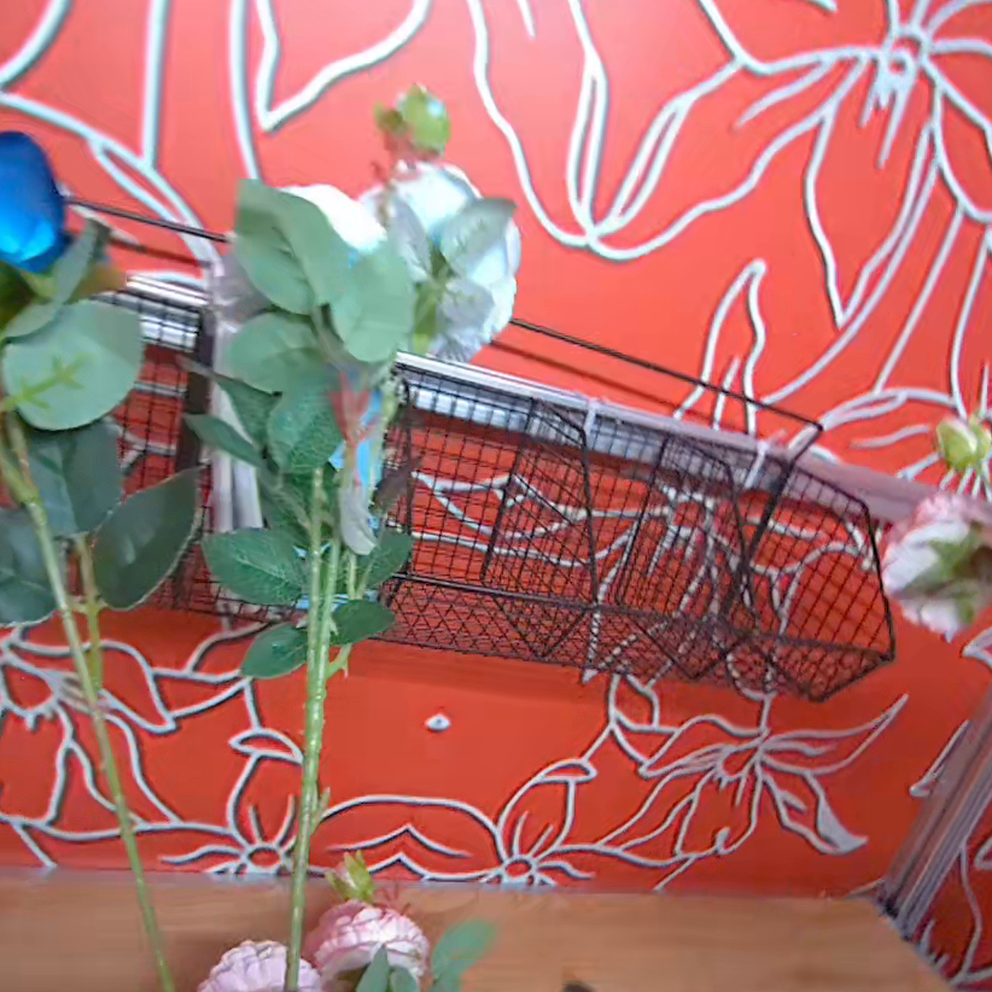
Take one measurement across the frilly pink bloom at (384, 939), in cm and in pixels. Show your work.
Actual size: about 7.7 cm
Opposite edges: (306, 944), (427, 937)
Size in the image = sqrt((427 - 306)^2 + (944 - 937)^2) = 121 px
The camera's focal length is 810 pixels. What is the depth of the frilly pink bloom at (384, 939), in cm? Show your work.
Distance from the camera = focal length * actual size / size in the image = 810 * 7.7 / 121 = 51.5 cm
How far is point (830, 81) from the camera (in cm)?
53.8
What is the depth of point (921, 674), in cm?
78.8
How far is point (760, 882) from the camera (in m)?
0.840
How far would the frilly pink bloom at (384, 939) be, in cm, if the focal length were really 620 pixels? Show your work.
Distance from the camera = focal length * actual size / size in the image = 620 * 7.7 / 121 = 39.5 cm
